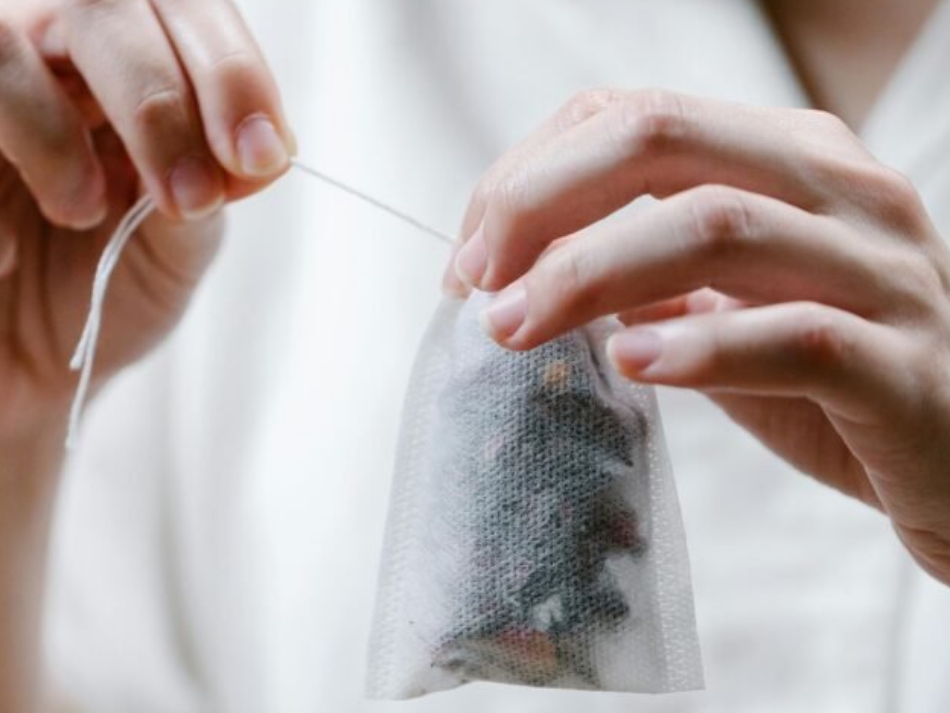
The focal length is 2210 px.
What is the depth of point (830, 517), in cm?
54.4
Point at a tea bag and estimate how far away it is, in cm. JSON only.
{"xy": [530, 523], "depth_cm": 41.0}
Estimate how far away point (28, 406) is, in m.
0.536
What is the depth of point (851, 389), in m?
0.373
